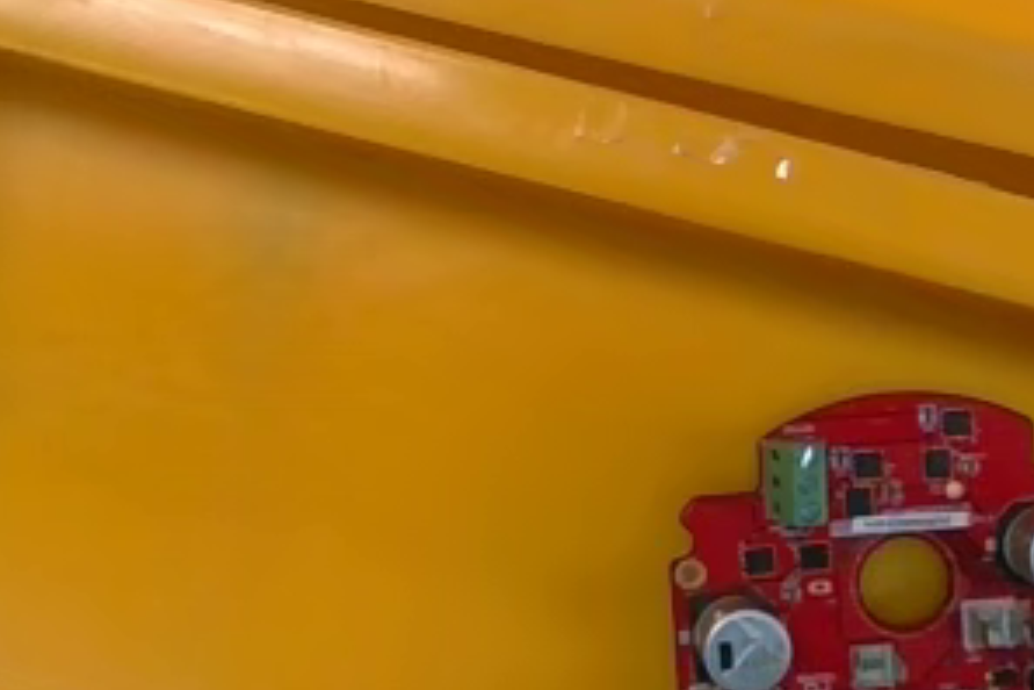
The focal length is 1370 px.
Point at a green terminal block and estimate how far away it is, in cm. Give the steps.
Pixel: (795, 486)
Opposite edges: (795, 440), (795, 527)
Apparent size = 527 - 440 = 87 px
Physical size ≈ 1.6 cm
Depth = focal length · physical size / apparent size = 1370 · 1.6 / 87 = 25.2 cm
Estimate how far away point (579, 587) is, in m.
0.28
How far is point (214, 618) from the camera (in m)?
0.28
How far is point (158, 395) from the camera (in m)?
0.27
